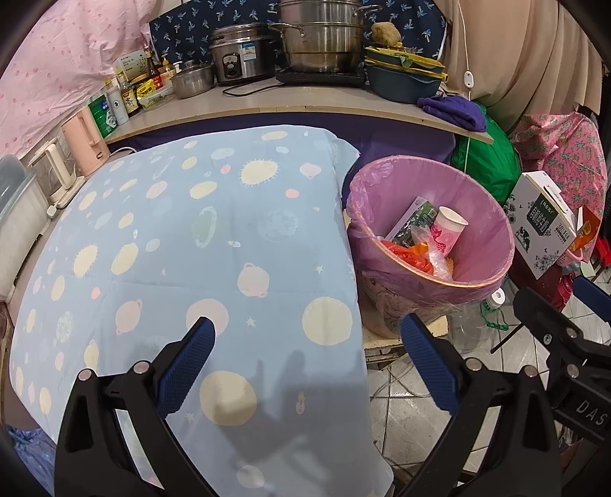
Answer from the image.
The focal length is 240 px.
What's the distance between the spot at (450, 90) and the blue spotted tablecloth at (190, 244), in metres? 1.062 m
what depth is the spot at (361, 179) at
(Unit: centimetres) 29.9 cm
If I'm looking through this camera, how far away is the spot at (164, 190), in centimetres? 34.8 cm
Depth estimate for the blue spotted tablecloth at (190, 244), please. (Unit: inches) 10.7 in
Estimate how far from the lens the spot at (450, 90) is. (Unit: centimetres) 67.0 cm
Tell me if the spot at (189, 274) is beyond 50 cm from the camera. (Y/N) N
